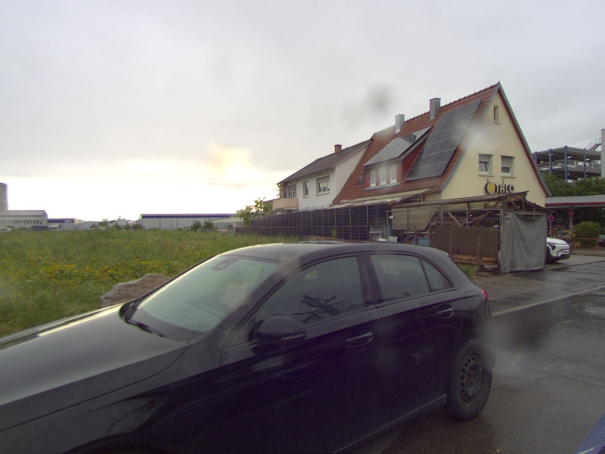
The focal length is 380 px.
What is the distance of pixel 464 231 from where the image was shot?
13.4 metres

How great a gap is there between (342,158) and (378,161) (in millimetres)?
4874

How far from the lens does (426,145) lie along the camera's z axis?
22.5m

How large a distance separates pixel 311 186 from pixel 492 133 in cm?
1677

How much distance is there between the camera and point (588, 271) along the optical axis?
1279 cm

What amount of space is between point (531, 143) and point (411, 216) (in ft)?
35.6

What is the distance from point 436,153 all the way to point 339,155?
1374cm

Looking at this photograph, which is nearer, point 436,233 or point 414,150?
point 436,233

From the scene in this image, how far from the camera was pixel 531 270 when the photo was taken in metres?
12.7

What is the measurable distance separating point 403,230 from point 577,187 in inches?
2133

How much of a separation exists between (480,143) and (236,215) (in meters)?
28.7

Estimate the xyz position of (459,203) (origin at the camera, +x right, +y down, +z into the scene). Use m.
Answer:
(5.99, -0.85, 14.01)

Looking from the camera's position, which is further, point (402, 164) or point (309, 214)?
point (309, 214)

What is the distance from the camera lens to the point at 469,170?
19918mm

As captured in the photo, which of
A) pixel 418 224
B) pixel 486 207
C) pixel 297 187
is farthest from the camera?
pixel 297 187

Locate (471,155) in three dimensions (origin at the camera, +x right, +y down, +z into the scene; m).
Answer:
(9.23, -3.74, 20.00)

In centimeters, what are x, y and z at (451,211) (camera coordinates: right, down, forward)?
(579, -59, 1429)

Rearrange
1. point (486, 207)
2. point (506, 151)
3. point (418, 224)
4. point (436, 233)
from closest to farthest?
point (486, 207) < point (436, 233) < point (418, 224) < point (506, 151)

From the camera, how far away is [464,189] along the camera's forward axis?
64.0 ft

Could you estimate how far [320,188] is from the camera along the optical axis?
3298 centimetres

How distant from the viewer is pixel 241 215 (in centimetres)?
4349

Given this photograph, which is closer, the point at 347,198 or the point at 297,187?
the point at 347,198

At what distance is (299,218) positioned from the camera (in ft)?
91.0
